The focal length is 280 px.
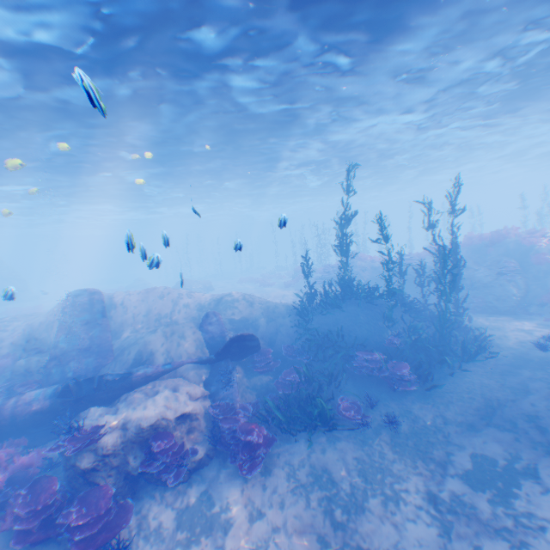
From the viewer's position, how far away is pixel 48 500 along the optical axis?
6.98 metres

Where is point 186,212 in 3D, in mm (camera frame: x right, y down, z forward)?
(-17877, -12645, 55812)

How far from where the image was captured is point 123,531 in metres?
7.20

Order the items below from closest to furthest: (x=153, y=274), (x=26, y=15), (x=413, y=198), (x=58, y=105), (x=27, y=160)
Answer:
(x=26, y=15)
(x=58, y=105)
(x=27, y=160)
(x=153, y=274)
(x=413, y=198)

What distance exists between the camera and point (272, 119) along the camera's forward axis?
16.5 meters

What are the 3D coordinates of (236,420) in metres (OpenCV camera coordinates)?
(-1.27, 4.85, 9.16)

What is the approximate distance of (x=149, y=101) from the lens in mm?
13234

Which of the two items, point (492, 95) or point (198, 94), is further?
point (492, 95)

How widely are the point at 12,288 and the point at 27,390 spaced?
4.16 m

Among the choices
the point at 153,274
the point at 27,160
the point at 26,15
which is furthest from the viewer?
the point at 153,274

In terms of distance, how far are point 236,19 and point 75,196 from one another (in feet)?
102

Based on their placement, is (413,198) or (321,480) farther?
(413,198)

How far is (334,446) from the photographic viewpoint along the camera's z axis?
28.5ft

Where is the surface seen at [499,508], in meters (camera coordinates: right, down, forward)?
(4.95, 5.14, 6.05)

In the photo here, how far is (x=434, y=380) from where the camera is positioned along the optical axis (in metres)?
10.3

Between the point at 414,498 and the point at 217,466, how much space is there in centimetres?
564

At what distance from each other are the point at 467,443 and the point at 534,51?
54.7 feet

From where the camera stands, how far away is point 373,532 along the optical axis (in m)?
6.52

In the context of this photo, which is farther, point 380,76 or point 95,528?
point 380,76

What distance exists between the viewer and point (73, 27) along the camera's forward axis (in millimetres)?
8570

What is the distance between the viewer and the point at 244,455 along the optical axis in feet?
26.7

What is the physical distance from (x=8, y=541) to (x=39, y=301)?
44886mm

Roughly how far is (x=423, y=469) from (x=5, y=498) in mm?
11415
